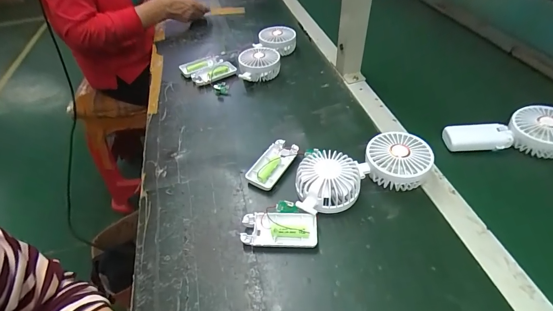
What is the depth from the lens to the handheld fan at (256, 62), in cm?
66.5
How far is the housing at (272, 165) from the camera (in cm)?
47.9
